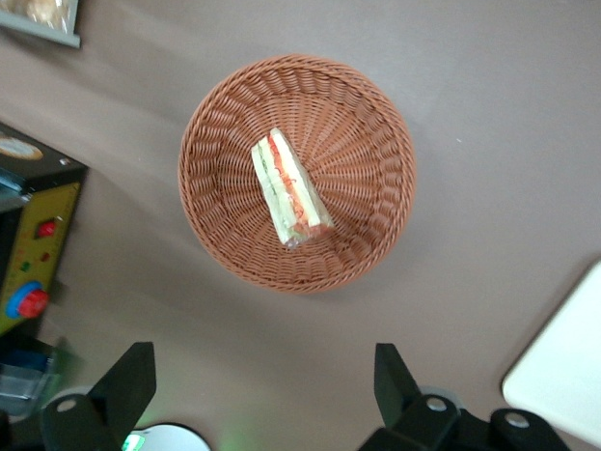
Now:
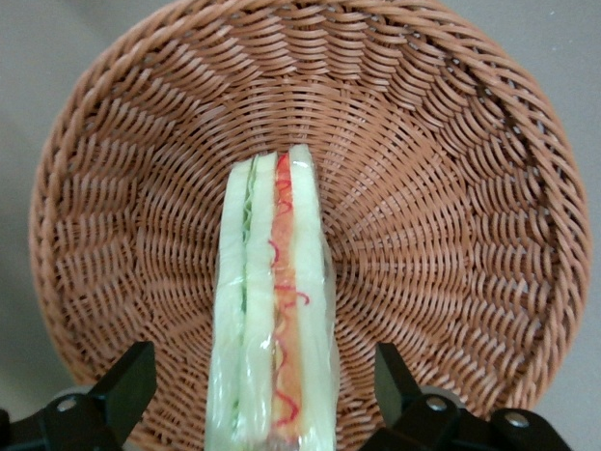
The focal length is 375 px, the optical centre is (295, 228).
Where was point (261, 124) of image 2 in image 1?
[255, 127]
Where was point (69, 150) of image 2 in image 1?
[188, 170]
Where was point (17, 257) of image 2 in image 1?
[175, 236]
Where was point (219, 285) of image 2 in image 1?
[263, 190]
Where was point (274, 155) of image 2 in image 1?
[265, 137]
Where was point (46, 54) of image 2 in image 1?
[155, 140]
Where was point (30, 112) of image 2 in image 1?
[157, 168]
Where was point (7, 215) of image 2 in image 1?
[164, 219]
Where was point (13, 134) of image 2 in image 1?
[154, 181]
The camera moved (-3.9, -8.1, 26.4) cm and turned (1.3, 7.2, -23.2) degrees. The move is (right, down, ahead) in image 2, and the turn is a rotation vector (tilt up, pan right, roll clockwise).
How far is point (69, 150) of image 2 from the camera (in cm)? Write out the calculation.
Same point in image 1: (188, 170)
Lens distortion: small
With the camera's turn undone = (188, 170) rotated by (-1.3, -7.2, 23.2) degrees = (168, 128)
Disparity in x = 168 − 69 = 99 px
Pixels from centre = 168 − 295 = -127 px
Depth = (focal length × move right − pixels from centre × move ahead) ÷ disparity = (375 × (-3.9) − (-127) × 26.4) ÷ 99 = (-1462.5 − (-3352.8)) ÷ 99 = 1890.3 ÷ 99 = 19.1 cm
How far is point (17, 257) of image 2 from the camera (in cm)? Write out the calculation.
Same point in image 1: (175, 236)
Lens distortion: small
With the camera's turn undone = (175, 236) rotated by (-1.3, -7.2, 23.2) degrees = (127, 185)
Disparity in x = 127 − 17 = 110 px
Pixels from centre = 127 − 295 = -168 px
Depth = (focal length × move right − pixels from centre × move ahead) ÷ disparity = (375 × (-3.9) − (-168) × 26.4) ÷ 110 = (-1462.5 − (-4435.2)) ÷ 110 = 2972.7 ÷ 110 = 27.0 cm
